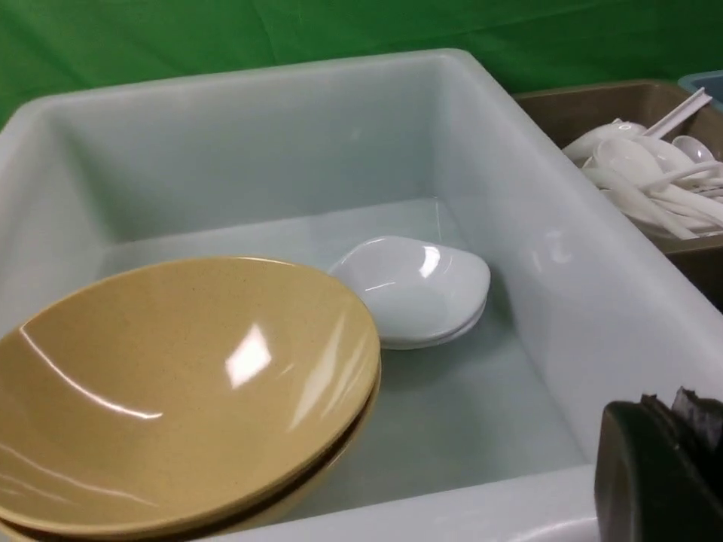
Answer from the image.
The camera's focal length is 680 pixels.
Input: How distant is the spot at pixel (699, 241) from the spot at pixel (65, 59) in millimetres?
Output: 571
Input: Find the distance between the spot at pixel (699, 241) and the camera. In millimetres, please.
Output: 466
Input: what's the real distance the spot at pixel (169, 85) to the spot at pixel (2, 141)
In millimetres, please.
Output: 150
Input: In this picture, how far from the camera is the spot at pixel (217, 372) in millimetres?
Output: 458
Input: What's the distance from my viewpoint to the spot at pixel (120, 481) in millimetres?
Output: 392
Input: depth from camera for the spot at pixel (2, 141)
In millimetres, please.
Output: 544
